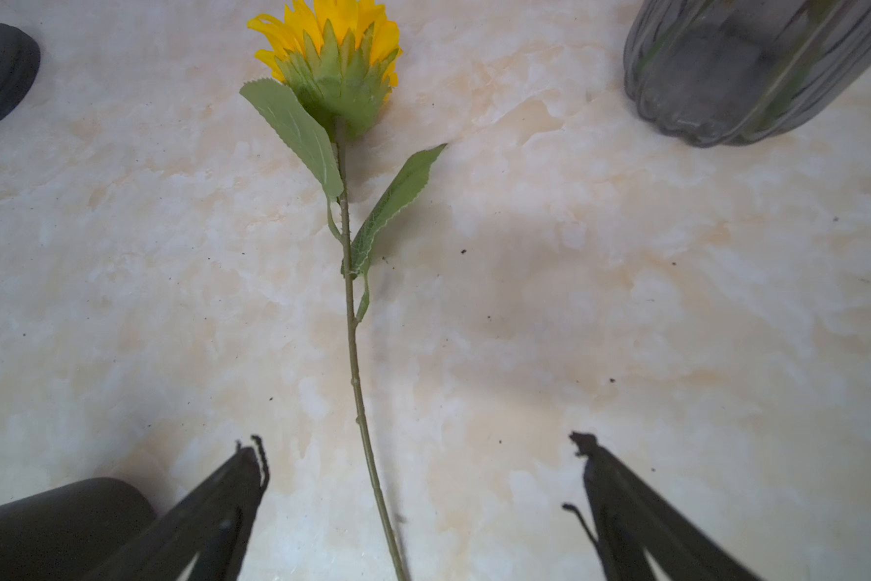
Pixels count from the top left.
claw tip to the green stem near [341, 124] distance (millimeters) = 182
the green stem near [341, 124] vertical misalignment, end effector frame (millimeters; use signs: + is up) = 79
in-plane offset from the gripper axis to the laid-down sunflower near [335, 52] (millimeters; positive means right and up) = [-46, 111]
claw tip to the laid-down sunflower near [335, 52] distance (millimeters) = 185
